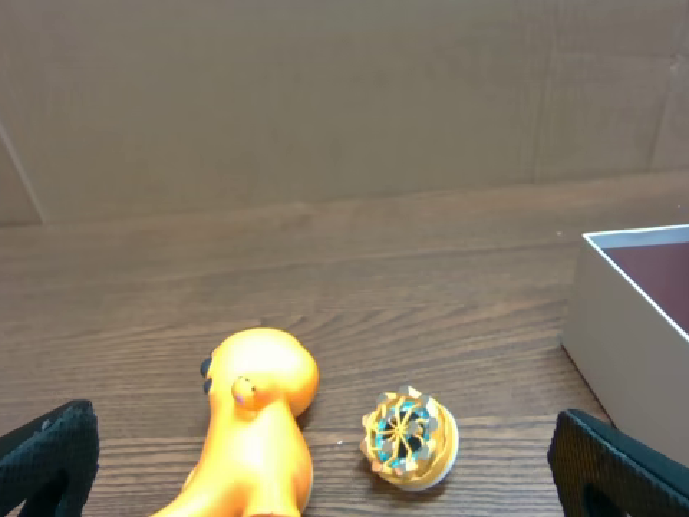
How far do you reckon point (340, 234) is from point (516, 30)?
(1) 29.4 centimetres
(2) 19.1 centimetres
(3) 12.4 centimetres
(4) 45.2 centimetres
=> 1
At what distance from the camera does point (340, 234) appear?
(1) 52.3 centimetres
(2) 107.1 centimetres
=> 1
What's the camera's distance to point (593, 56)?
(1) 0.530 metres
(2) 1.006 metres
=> 1
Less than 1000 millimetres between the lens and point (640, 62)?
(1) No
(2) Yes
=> 2
